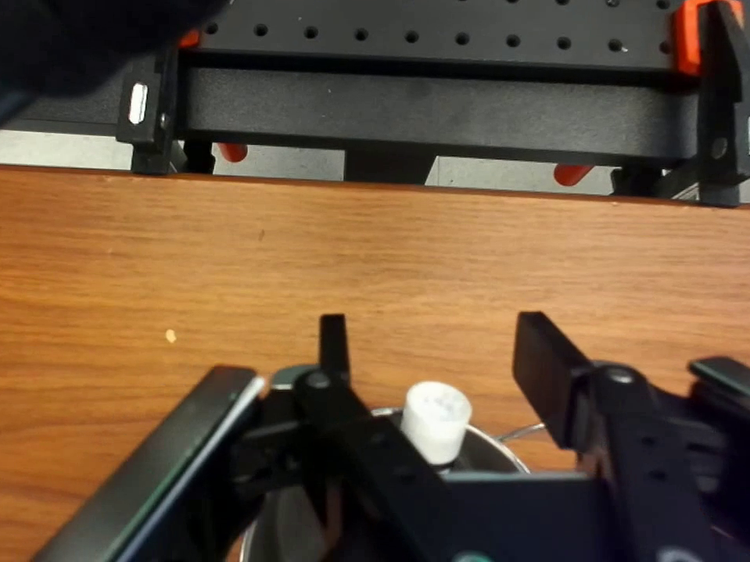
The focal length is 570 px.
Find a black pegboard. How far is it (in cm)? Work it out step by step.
Location: (480, 37)
Endpoints: (202, 39), (671, 39)
Span in the image = 671 - 202 = 469 px
Actual span ~ 23.6 cm
Depth = focal length * actual span / span in the image = 570 * 23.6 / 469 = 28.7 cm
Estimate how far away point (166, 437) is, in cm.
9.9
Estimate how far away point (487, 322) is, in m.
0.255
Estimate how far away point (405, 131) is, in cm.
29.3
